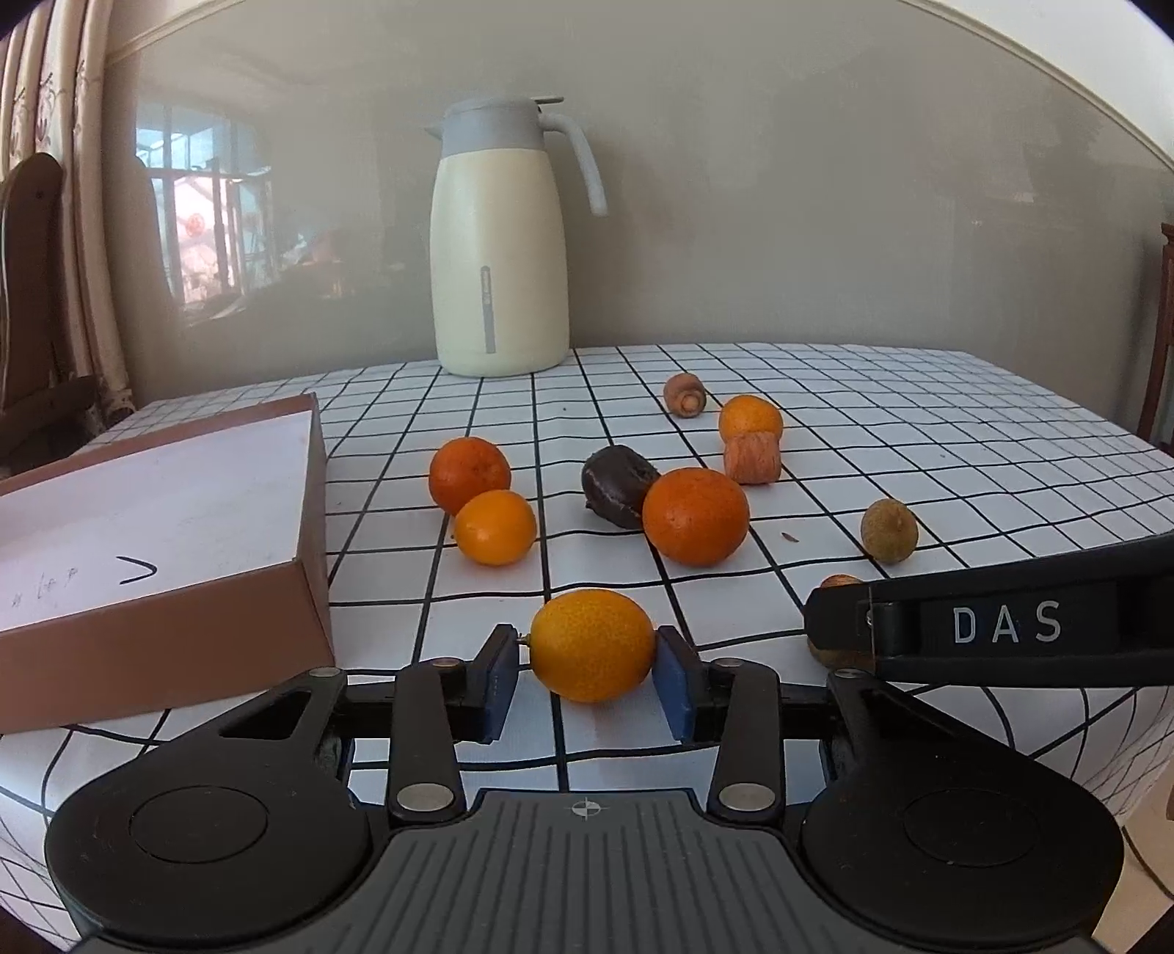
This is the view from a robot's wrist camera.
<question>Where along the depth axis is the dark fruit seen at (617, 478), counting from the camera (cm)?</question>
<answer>Estimated at 23.8 cm.</answer>
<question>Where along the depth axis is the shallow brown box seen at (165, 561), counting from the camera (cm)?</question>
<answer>Estimated at 22.3 cm.</answer>
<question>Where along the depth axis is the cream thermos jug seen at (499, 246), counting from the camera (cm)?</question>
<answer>Estimated at 44.2 cm.</answer>
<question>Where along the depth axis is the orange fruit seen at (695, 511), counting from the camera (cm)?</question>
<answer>Estimated at 20.5 cm.</answer>
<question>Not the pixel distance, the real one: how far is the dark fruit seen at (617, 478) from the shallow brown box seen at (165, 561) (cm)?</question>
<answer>That's roughly 23.6 cm.</answer>
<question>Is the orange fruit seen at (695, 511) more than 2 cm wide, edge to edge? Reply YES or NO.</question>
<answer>YES</answer>
